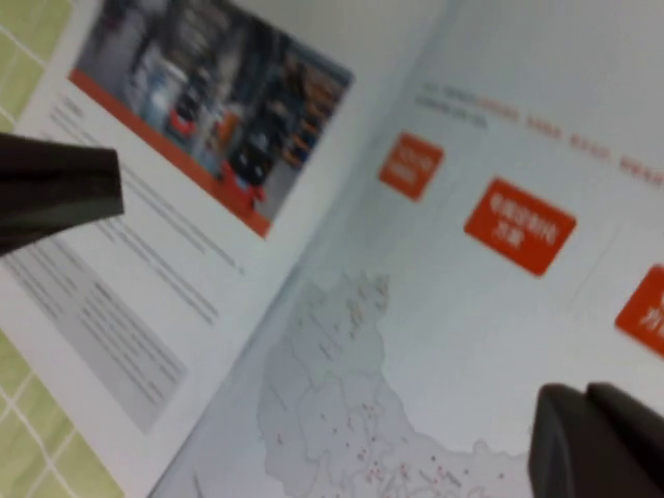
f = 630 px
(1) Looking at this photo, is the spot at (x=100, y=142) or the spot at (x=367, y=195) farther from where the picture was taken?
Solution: the spot at (x=100, y=142)
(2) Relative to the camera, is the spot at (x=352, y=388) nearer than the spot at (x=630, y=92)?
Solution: no
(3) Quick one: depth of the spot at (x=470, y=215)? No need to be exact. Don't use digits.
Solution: two hundred forty-four millimetres
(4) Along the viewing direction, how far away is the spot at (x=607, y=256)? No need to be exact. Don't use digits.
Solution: two hundred twenty millimetres
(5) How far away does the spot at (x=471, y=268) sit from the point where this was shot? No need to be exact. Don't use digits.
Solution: two hundred forty-two millimetres
